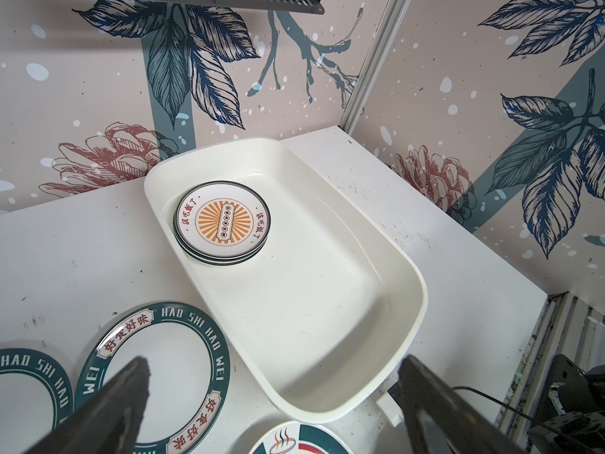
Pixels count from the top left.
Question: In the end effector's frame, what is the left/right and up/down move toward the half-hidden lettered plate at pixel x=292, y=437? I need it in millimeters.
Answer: 28 mm to the right, 285 mm down

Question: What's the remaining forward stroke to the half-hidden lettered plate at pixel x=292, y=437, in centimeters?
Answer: 11.2 cm

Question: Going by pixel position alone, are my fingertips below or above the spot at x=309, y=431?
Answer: above

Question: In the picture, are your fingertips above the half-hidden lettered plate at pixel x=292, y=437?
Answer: yes

